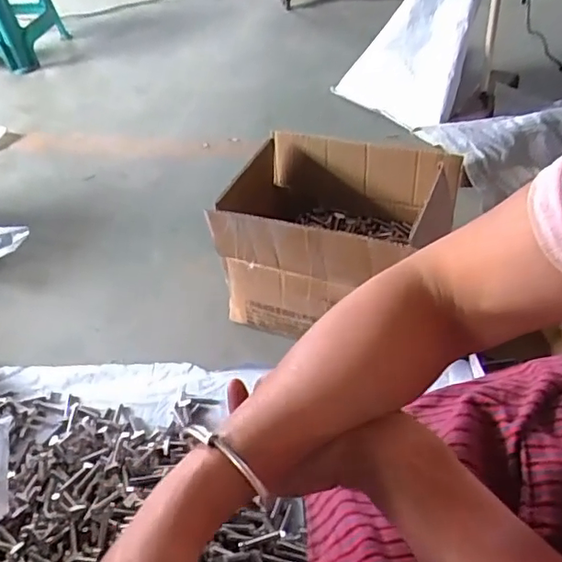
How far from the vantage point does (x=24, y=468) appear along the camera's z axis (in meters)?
0.862

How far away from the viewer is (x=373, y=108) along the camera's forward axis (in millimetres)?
1591

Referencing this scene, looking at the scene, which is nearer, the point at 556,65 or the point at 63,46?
the point at 556,65

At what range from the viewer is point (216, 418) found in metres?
0.901

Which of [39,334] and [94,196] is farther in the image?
[94,196]

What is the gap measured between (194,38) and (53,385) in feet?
5.519

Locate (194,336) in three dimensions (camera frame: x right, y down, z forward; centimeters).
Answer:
(-17.0, 10.9, 108.7)

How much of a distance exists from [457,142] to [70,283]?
872 mm

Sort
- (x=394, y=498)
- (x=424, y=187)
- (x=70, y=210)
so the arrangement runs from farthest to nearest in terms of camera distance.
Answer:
(x=70, y=210) > (x=424, y=187) > (x=394, y=498)

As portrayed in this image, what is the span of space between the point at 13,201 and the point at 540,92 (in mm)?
1409

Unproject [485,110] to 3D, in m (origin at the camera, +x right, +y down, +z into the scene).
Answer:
(0.506, -0.422, 1.376)

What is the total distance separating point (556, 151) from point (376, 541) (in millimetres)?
1117

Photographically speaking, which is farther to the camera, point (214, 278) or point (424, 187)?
point (214, 278)

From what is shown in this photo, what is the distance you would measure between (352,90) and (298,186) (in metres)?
0.684

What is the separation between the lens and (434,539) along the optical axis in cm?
28.6

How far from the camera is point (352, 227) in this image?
3.333ft

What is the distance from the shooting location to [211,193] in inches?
56.66

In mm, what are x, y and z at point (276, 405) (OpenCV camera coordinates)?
(-2, 65, 290)

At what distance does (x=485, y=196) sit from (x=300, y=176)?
1.325 ft

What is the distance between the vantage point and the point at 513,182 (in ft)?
3.819

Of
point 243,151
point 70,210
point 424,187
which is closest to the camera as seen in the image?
point 424,187

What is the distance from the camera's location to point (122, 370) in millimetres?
983

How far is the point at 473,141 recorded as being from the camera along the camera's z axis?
1192mm
